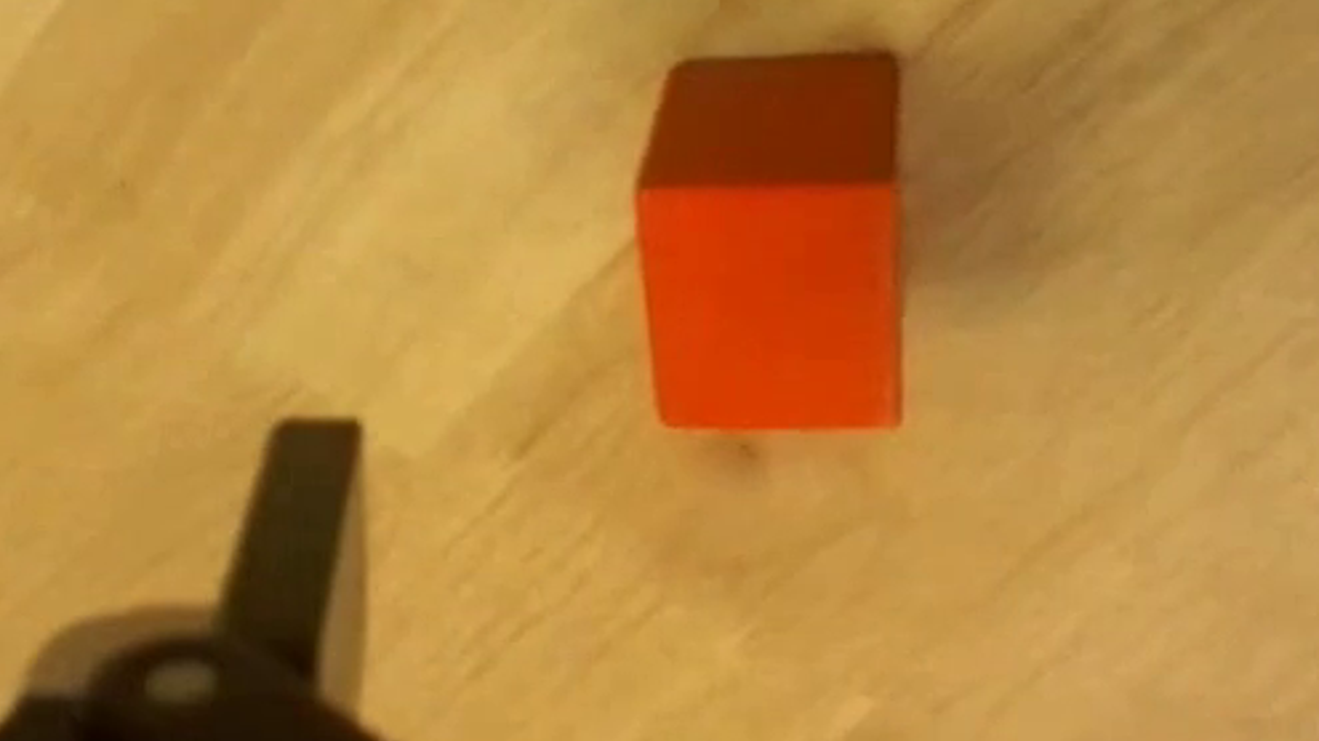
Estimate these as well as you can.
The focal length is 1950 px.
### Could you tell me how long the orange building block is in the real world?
1.7 inches

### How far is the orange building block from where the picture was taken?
8.6 inches

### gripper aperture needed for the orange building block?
1.1 inches

